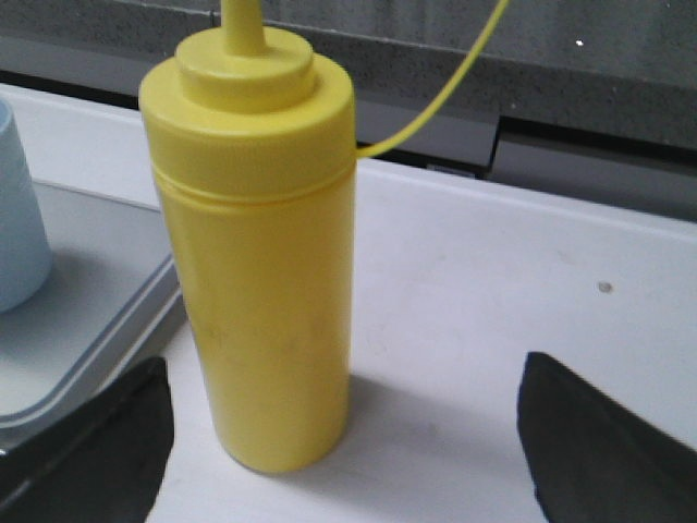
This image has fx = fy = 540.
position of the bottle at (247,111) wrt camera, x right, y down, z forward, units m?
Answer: [-0.025, -0.035, 0.138]
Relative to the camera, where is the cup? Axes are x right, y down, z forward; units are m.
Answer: [-0.145, 0.002, 0.245]
